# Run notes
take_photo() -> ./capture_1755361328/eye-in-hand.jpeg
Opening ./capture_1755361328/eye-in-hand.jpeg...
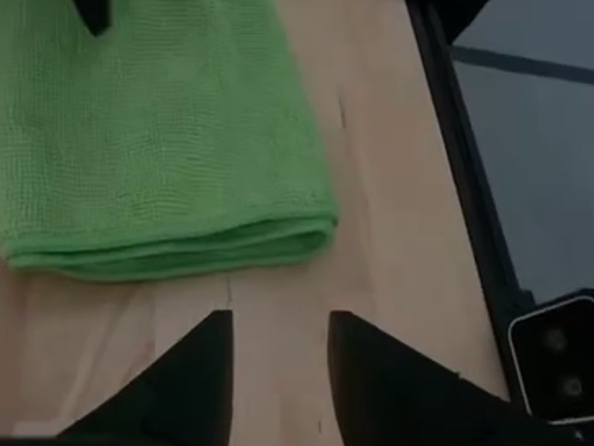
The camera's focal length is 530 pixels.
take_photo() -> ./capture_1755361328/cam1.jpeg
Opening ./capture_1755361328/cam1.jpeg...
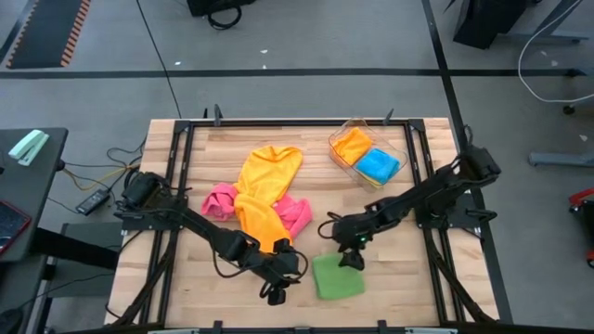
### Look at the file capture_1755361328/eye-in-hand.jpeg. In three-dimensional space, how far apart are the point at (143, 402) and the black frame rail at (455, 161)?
24.8 cm

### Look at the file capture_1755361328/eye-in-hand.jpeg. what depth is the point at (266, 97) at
22.3 cm

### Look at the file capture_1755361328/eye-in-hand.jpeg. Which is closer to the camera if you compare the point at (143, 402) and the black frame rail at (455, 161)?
the point at (143, 402)

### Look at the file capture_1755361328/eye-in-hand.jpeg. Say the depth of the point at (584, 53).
191.6 cm

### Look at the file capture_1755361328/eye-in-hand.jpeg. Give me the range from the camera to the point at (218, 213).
19.1 cm

